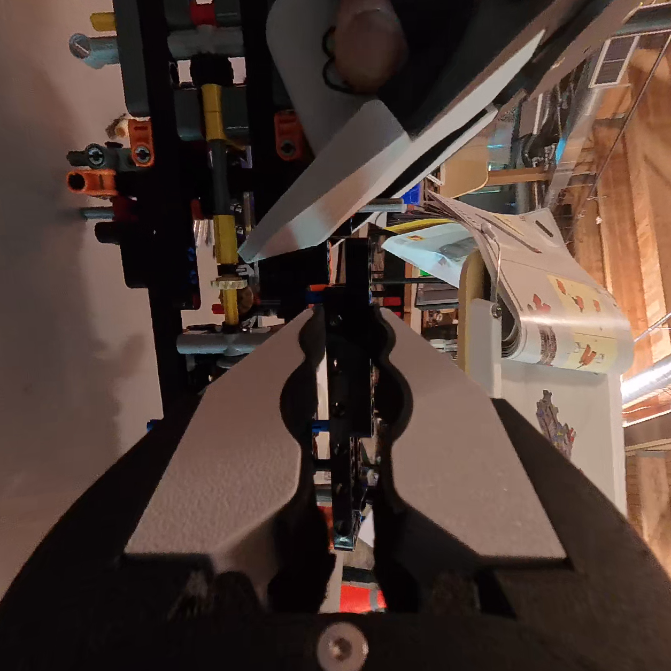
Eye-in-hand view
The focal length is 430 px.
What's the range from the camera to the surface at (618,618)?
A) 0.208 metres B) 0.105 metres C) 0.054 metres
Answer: C) 0.054 metres
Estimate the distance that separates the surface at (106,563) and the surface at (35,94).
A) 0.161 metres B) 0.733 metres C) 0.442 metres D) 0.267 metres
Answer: A) 0.161 metres
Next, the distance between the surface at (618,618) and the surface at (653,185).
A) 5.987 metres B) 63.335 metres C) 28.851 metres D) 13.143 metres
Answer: A) 5.987 metres
